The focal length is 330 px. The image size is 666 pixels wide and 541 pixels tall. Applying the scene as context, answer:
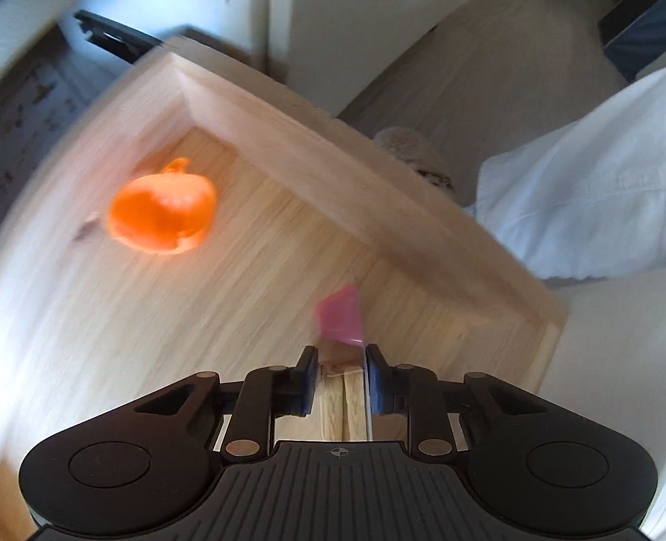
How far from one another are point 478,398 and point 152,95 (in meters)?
0.181

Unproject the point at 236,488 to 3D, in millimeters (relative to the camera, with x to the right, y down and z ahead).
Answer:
(-17, 39, 46)

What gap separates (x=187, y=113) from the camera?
0.515 ft

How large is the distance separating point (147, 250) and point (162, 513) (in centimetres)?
14.3

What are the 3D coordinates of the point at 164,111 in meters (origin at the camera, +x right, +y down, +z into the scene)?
(-0.089, -0.084, 0.138)

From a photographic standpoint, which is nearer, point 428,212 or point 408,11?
point 428,212

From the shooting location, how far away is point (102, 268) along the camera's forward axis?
0.152m

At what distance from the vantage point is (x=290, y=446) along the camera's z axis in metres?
0.060

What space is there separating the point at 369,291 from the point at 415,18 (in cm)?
24.0

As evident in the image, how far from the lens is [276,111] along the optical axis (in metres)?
0.127

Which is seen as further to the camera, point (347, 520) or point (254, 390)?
point (254, 390)

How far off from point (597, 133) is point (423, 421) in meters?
0.225

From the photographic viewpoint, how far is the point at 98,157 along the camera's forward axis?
0.115 meters

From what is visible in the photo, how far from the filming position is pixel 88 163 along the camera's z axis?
0.366ft

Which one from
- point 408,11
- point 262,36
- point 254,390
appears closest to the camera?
point 254,390

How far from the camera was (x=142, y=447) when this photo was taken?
5.3cm

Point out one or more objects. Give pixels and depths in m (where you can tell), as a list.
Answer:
- slipper [412, 153]
- pink snack packet [341, 320]
- orange toy cup [163, 214]: 0.155 m
- open wooden drawer [381, 192]: 0.137 m

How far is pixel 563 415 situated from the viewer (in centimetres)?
6.0
